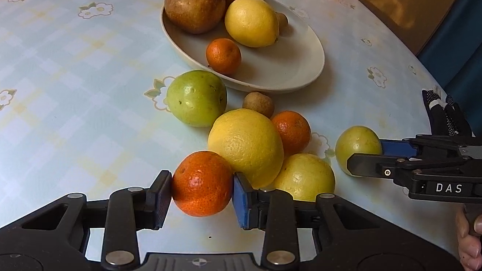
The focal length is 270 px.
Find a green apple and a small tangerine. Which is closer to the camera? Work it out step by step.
Green apple: pixel (196, 98), depth ~ 19.3 cm
Small tangerine: pixel (201, 184), depth ~ 12.7 cm
Comparison: 12.7 < 19.3
Answer: small tangerine
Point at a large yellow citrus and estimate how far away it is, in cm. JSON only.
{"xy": [245, 146], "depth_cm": 15.8}
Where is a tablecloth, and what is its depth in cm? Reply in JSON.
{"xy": [41, 92], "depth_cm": 20.3}
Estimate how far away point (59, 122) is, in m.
0.19
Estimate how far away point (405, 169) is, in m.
0.15
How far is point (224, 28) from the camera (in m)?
0.29
